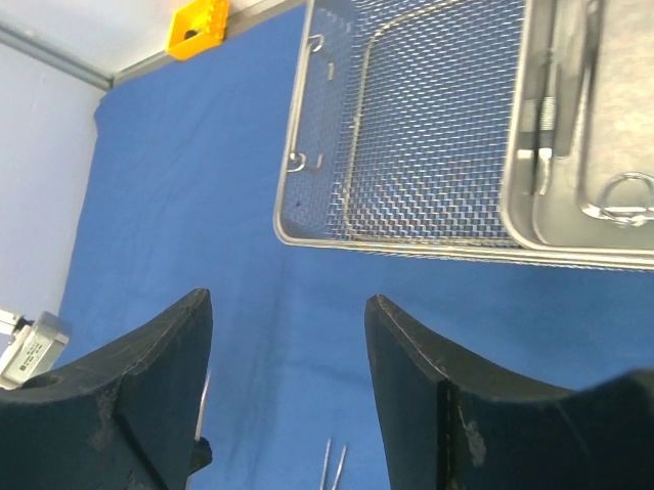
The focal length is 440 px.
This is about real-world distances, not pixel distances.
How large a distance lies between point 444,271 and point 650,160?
0.141m

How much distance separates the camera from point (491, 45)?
0.355m

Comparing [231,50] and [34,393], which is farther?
[231,50]

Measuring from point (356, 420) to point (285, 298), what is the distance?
0.135m

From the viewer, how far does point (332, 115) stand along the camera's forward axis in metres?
0.417

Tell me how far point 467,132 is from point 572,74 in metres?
0.077

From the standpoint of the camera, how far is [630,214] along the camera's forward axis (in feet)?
0.900

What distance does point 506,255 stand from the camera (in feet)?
0.833

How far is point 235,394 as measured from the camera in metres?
0.451

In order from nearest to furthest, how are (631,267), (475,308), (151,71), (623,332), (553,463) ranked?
(553,463) < (631,267) < (623,332) < (475,308) < (151,71)

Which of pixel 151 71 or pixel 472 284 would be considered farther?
pixel 151 71

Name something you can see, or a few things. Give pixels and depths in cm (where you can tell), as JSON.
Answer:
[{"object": "steel mesh tray", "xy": [409, 122]}, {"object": "smaller pan", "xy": [646, 101], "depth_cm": 28.3}]

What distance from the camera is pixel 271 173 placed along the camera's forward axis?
48.7 cm

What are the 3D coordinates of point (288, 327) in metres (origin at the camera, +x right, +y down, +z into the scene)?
(-0.038, 0.080, 0.425)

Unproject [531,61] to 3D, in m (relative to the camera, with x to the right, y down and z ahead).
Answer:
(0.142, -0.128, 0.318)

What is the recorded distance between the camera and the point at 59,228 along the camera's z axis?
0.825 m

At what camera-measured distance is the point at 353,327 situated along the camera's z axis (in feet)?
1.248

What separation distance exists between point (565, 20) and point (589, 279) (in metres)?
0.182
